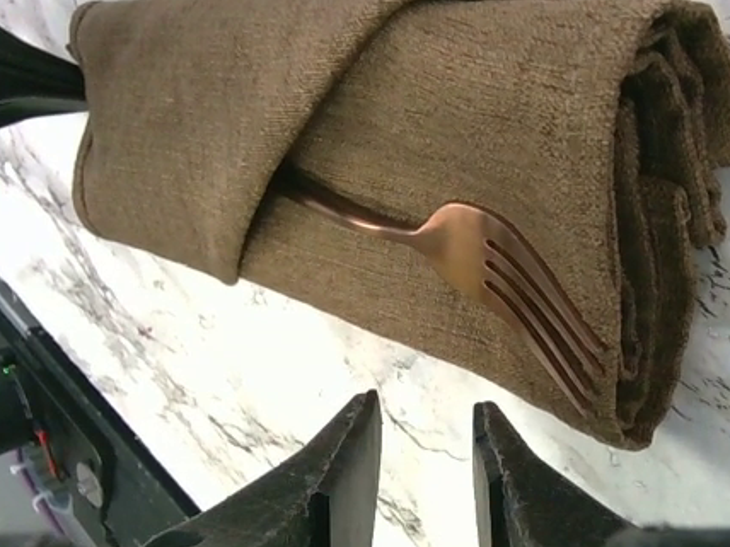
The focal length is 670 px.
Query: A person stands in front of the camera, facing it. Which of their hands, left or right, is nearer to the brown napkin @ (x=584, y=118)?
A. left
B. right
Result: A.
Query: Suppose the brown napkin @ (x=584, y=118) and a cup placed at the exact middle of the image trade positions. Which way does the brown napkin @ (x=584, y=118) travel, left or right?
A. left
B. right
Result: A.
